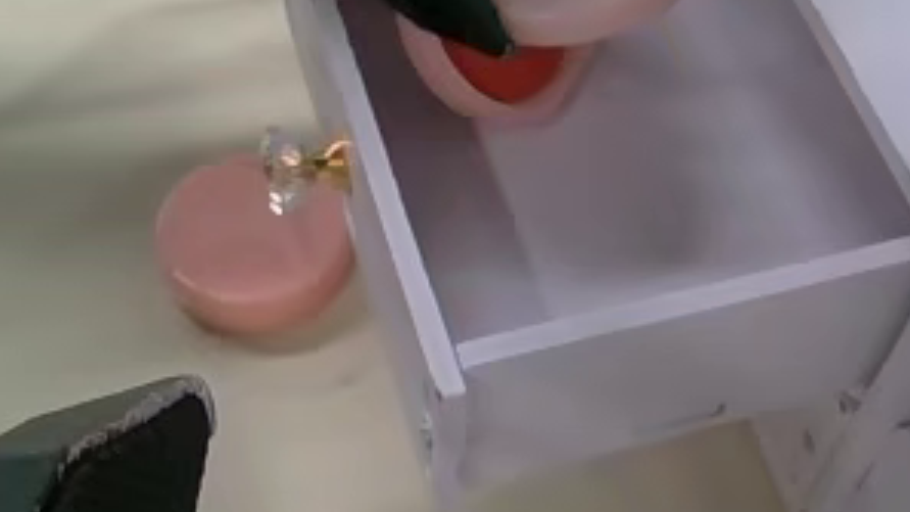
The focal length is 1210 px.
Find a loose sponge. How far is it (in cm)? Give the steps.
Location: (255, 246)
Endpoints: (159, 212), (340, 287)
Apparent span = √((340 - 159)² + (287 - 212)²) = 196 px
True span ≈ 5.7 cm
Depth = focal length · true span / apparent span = 1210 · 5.7 / 196 = 35.2 cm
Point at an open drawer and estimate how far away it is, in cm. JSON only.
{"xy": [608, 234], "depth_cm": 26.0}
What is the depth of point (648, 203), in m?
0.266
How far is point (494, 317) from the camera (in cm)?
24.6
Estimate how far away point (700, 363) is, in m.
0.215
